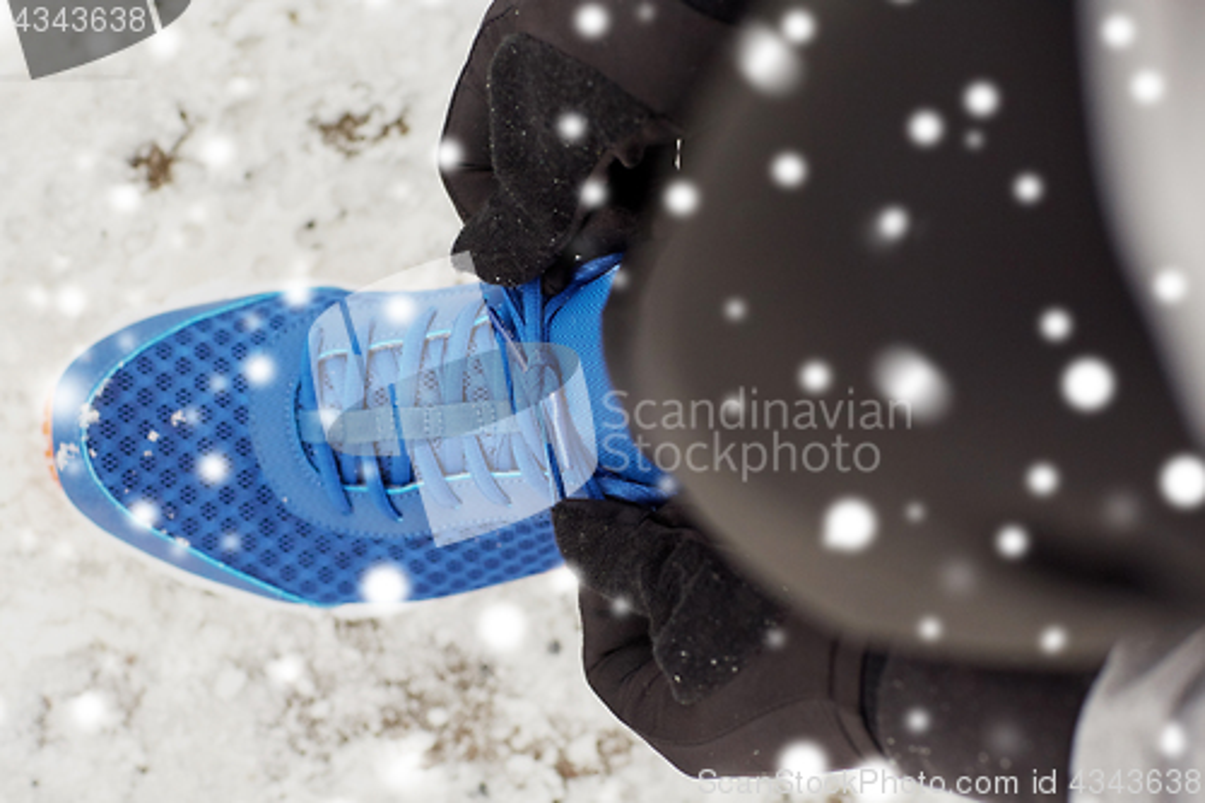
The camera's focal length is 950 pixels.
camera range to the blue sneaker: 0.379 meters
